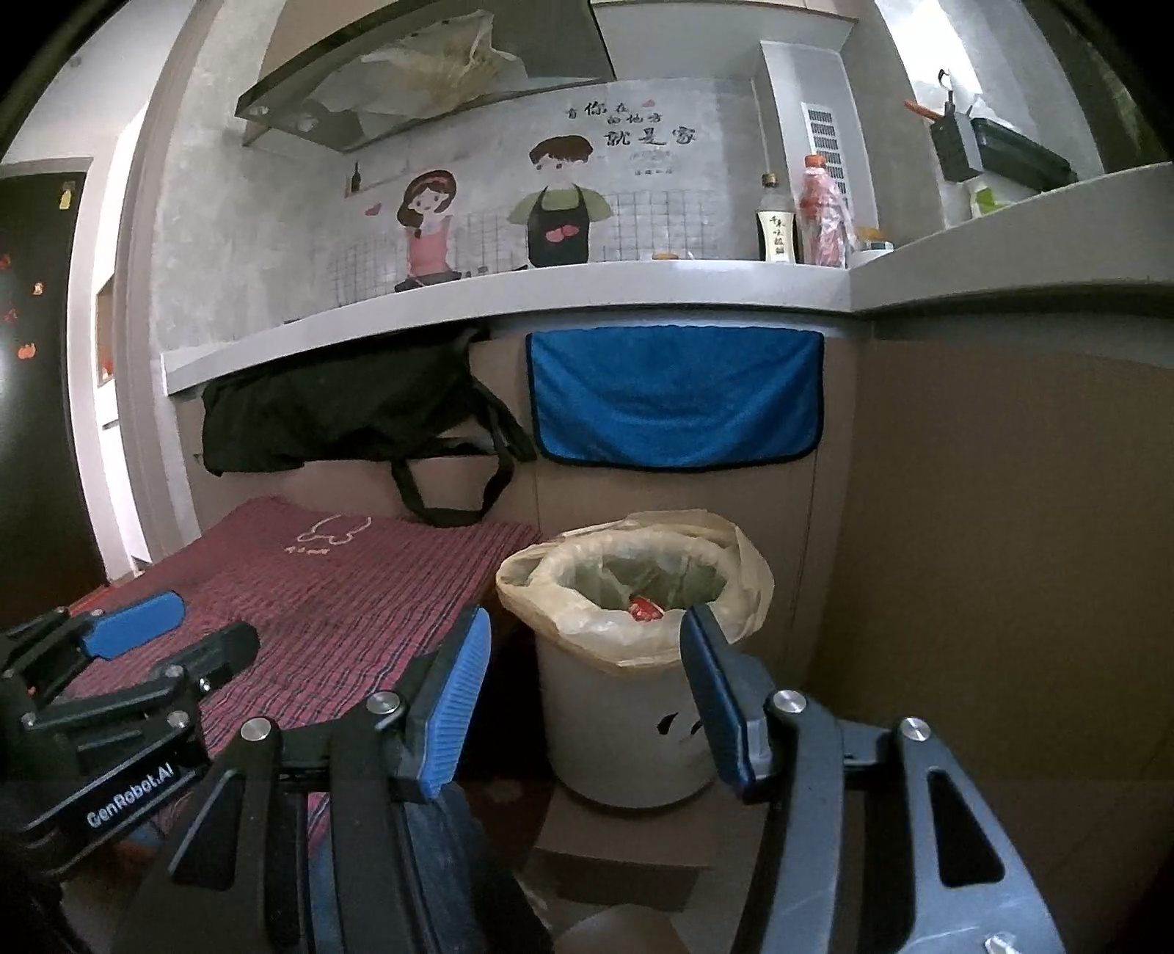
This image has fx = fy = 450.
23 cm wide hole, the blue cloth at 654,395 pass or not Yes.
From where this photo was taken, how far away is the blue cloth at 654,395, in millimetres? 521
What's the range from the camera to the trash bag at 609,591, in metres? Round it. 0.55
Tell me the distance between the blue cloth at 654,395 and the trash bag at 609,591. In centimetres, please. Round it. 24
